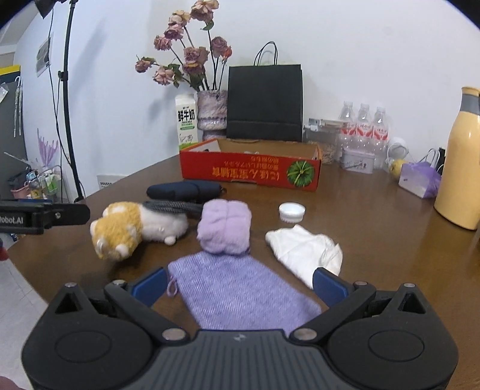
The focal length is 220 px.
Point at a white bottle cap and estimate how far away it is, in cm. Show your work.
Pixel: (292, 213)
Edges: (279, 211), (304, 214)
Size in pixels = sqrt((304 - 279)**2 + (214 - 211)**2) = 25 px
Real size ~ 3.9 cm
Distance = focal length * real size / size in pixels = 220 * 3.9 / 25 = 34.3 cm
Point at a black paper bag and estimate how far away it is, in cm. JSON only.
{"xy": [265, 96], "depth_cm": 64.1}
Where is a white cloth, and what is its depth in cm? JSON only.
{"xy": [302, 251], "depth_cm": 25.5}
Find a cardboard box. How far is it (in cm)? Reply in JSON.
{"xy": [264, 163], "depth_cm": 45.7}
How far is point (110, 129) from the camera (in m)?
1.034
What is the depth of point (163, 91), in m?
0.851
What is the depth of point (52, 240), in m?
0.288
